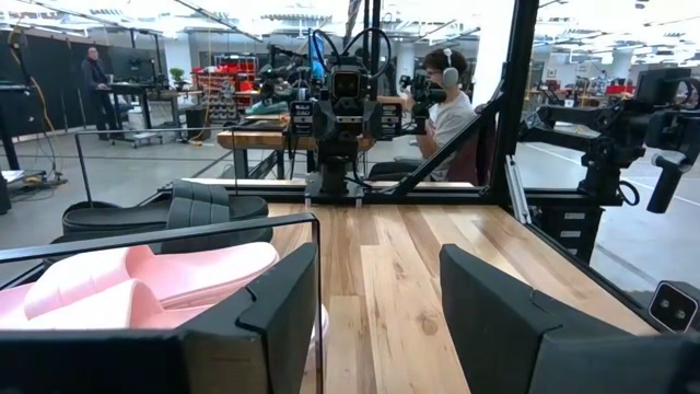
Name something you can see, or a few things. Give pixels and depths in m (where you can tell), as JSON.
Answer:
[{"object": "table", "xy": [410, 274], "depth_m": 0.498}, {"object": "black slide", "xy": [165, 213]}]

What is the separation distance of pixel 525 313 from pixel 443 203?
75.4cm

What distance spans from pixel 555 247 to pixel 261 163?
6.559 ft

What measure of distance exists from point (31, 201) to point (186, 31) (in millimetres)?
2947

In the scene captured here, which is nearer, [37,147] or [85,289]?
[85,289]

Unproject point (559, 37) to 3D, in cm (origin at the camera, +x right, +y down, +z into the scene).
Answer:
(258.2, -202.2, 437.1)

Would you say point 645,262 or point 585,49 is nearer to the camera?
point 645,262

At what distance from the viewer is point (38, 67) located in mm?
4273

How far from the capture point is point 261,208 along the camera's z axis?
1.726 feet

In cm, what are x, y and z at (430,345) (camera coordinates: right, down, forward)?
(8.0, 14.9, 36.2)

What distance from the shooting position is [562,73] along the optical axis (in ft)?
14.661

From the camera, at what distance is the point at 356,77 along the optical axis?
593 millimetres

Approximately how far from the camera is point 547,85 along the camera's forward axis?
176.80 inches

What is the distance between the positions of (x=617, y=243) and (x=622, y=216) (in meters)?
0.761

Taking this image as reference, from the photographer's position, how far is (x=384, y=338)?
37.0 centimetres

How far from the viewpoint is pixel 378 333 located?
0.379 meters

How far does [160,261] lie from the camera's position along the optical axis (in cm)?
36.0

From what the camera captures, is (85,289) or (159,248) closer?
(85,289)
